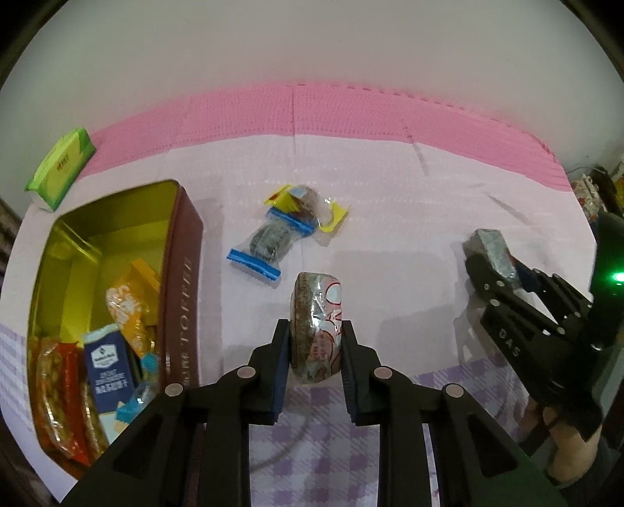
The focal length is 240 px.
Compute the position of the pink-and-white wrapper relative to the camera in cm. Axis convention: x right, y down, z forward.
(0.2, 2.7, 10.4)
